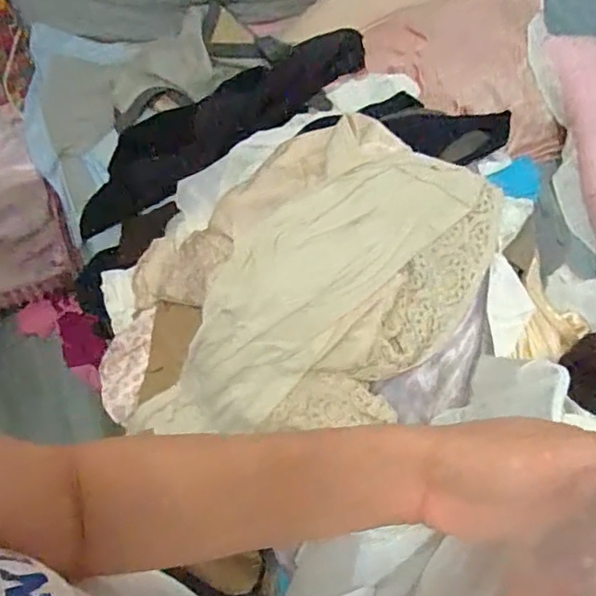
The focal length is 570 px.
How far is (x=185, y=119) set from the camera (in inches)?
46.89

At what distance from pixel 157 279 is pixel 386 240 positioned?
0.402 metres

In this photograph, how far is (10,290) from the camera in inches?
58.30

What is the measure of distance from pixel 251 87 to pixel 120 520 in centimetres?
105.7

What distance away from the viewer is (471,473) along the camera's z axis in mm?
269

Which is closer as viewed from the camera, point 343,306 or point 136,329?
point 343,306

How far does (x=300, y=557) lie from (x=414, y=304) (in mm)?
388

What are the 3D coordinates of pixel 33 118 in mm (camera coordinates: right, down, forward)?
(-554, -372, 1228)

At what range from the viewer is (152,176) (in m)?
1.170

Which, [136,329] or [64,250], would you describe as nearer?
[136,329]

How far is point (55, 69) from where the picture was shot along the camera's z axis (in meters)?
1.250

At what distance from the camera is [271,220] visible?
0.844m

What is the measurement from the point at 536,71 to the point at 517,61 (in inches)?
1.77

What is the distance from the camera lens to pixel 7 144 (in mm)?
1203

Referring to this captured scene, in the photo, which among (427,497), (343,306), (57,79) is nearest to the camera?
(427,497)

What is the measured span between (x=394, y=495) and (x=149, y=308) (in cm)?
74.7

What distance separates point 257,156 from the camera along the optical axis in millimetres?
1025

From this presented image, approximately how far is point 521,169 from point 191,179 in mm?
589

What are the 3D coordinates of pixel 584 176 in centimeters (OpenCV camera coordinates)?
(59.2, -24.7, 120.1)

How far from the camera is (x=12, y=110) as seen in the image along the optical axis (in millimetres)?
1248

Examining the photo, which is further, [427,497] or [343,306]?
[343,306]

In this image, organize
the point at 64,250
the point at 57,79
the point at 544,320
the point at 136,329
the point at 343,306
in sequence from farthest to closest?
1. the point at 64,250
2. the point at 57,79
3. the point at 136,329
4. the point at 544,320
5. the point at 343,306

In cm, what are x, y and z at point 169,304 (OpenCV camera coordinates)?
(-20.6, 1.3, 92.0)
